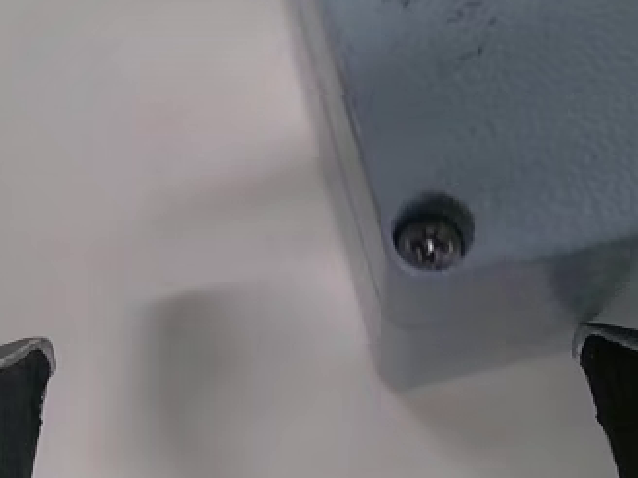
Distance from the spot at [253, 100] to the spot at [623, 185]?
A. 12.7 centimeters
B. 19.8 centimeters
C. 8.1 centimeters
C
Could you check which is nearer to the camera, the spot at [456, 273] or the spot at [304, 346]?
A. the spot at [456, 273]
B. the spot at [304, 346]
A
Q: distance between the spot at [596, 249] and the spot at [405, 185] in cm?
1.9 centimeters
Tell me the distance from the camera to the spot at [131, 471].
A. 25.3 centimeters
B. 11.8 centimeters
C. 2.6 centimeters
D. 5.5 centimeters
B
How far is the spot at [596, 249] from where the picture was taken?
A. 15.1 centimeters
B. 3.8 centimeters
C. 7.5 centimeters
C
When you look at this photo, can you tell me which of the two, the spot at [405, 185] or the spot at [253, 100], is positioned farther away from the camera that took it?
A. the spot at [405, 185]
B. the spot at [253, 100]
B
